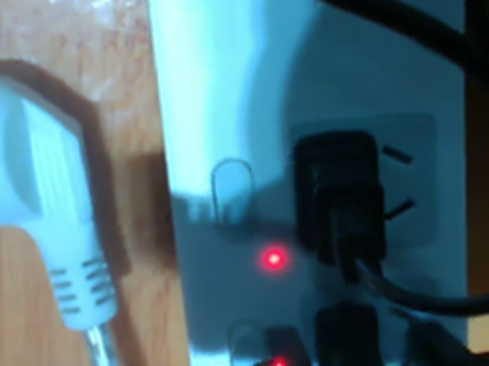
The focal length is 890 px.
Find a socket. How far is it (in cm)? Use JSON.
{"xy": [280, 70], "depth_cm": 20.0}
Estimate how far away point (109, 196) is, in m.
0.24
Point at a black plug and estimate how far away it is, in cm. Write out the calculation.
Position in the image: (337, 157)
Opposite edges: (336, 133), (344, 279)
Apparent size = √((344 - 336)² + (279 - 133)²) = 146 px
Real size ≈ 3.3 cm
Distance from the camera = focal length × real size / apparent size = 890 × 3.3 / 146 = 20.1 cm
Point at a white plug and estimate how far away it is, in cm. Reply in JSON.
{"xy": [6, 181], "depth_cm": 20.5}
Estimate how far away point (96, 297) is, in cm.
22.2
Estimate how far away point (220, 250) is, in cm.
21.3
